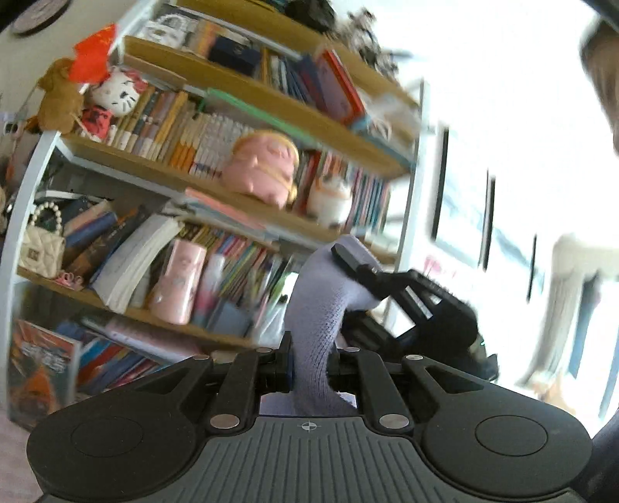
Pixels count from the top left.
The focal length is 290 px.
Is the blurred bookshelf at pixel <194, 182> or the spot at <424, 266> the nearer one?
the blurred bookshelf at pixel <194, 182>
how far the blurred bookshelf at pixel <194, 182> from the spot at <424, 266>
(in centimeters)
110 centimeters
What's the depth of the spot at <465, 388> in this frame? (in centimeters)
7 centimeters
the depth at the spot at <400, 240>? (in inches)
32 inches
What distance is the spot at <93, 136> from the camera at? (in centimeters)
44 centimeters
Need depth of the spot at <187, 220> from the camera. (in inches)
22 inches
